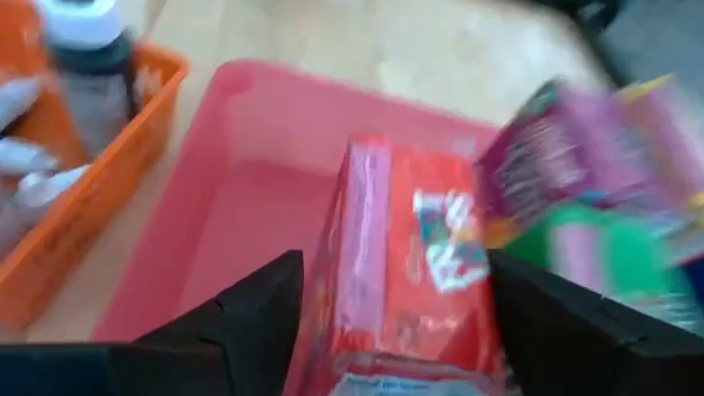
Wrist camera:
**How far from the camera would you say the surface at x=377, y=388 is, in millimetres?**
88 millimetres

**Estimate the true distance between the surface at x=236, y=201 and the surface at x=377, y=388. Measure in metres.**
0.170 metres

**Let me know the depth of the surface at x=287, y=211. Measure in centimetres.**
24.0 centimetres

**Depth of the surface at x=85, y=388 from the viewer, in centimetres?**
3.5 centimetres

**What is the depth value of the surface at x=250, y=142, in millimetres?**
249 millimetres

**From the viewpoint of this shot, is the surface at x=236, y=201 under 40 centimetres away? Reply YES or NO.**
YES

